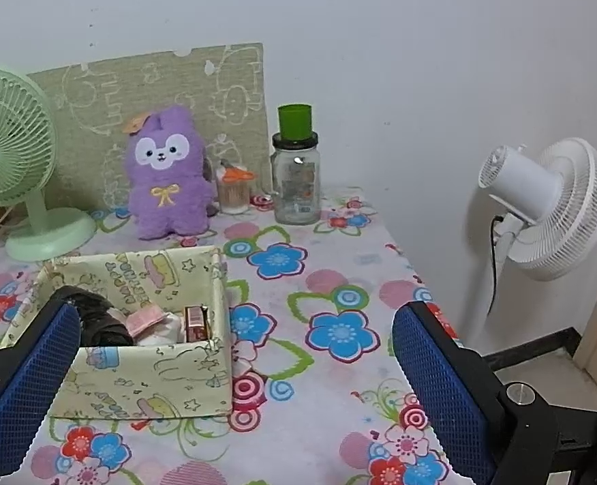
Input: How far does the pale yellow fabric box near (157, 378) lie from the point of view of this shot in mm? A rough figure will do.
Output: 319
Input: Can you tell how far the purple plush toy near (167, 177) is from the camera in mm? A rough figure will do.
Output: 633
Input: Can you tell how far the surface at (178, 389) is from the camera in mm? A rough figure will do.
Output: 331
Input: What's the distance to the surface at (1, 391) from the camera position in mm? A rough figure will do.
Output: 68
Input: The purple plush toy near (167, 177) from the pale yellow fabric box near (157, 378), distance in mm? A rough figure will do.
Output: 392
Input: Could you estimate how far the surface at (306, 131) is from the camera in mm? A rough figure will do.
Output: 617
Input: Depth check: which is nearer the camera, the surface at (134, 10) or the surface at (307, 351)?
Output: surface at (307, 351)
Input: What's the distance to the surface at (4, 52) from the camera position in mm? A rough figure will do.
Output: 573
